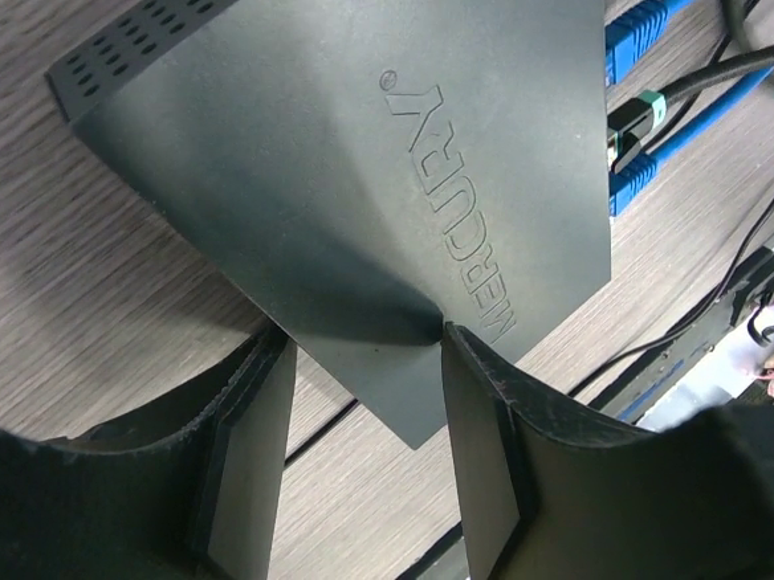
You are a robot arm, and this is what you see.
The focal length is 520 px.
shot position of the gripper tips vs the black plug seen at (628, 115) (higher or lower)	lower
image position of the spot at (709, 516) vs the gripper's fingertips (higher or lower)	lower
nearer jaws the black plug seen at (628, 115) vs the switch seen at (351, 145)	switch
